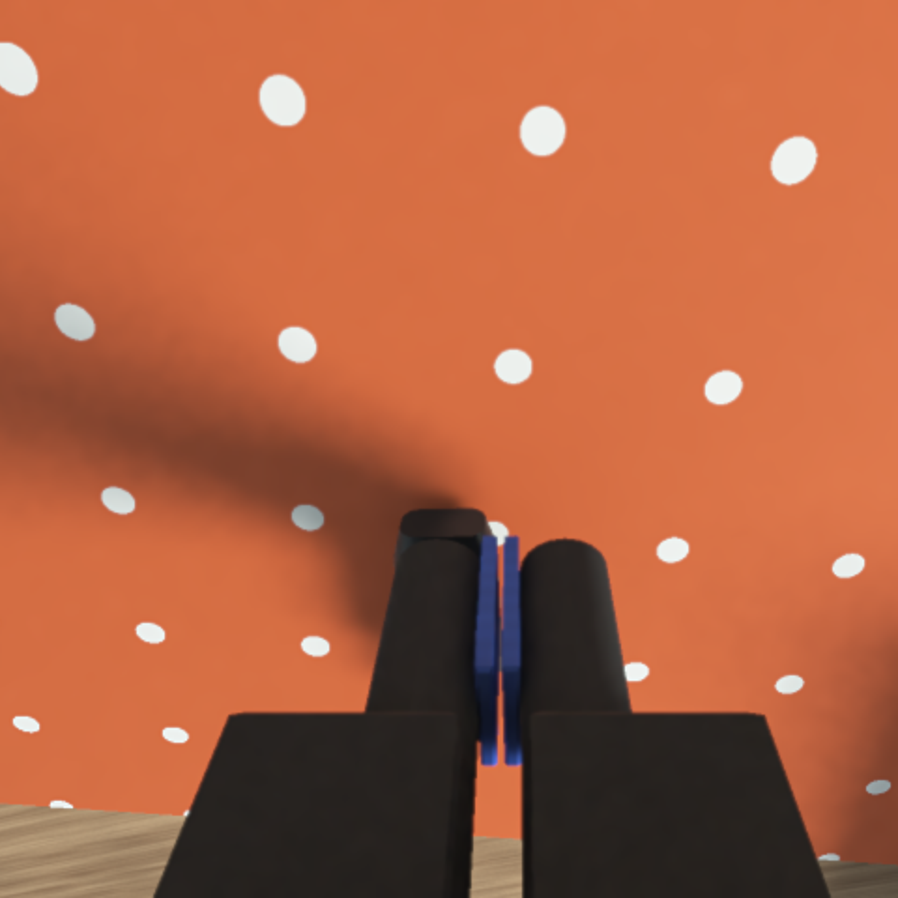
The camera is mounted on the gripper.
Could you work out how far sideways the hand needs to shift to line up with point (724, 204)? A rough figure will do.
right by 3 cm
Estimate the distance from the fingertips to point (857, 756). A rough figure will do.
approx. 10 cm
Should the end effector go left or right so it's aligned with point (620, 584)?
right
